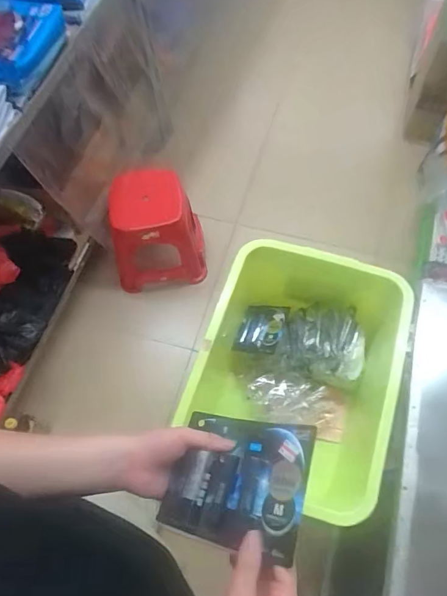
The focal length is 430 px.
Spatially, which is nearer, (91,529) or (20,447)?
(20,447)

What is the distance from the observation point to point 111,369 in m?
1.72

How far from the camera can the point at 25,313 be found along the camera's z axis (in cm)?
138.5

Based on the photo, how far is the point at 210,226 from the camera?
1810 mm

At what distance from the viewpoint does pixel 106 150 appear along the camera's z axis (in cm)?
160.5

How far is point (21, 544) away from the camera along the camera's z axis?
497mm

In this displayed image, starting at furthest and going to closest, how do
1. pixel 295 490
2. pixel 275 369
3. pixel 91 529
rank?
1. pixel 275 369
2. pixel 91 529
3. pixel 295 490

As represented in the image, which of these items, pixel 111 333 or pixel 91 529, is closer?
pixel 91 529

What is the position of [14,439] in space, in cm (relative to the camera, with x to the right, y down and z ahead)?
(-23.3, 15.8, 47.3)

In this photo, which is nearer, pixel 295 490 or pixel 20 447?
pixel 295 490

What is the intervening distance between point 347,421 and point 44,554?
70.6cm

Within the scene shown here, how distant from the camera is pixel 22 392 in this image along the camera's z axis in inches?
65.74

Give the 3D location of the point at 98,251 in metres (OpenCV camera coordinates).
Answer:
(-0.467, -0.173, 1.622)

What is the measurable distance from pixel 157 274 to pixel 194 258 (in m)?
0.18

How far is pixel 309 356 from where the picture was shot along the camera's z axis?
95.4cm

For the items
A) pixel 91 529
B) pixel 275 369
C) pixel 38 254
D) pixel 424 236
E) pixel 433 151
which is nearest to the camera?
pixel 91 529

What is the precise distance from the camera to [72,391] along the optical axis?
1.70 metres

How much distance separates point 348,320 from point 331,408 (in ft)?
0.69

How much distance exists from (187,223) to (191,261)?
0.14 meters

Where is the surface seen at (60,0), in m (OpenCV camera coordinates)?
(-0.432, -0.791, 1.188)

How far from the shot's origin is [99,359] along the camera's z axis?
172.5 cm

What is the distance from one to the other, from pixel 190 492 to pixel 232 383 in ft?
1.94

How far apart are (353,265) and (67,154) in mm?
835
